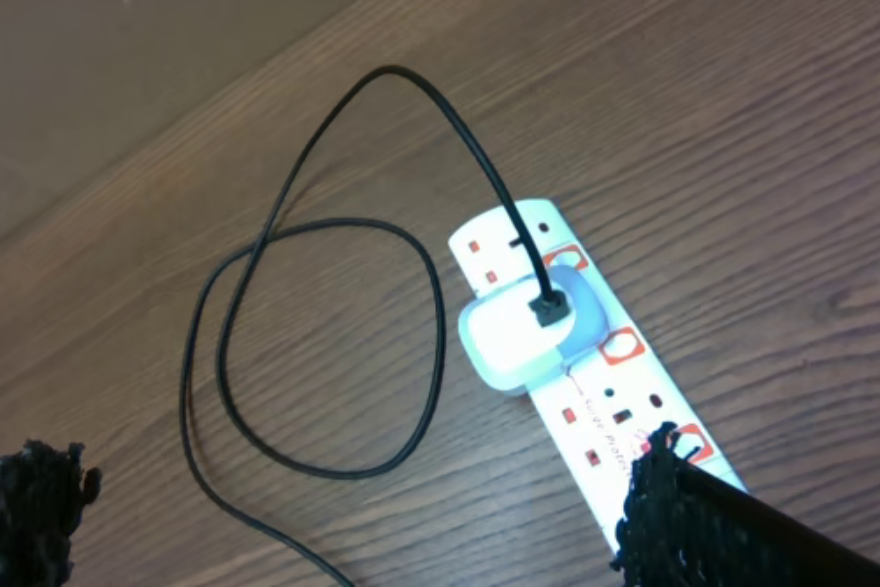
**Question:** On which side, left or right, of the fingers is the white power strip?
**Answer:** right

**Question:** How far in the gripper's pointing direction does the white power strip lie beyond the fingertips?
**Answer:** approximately 6.4 in

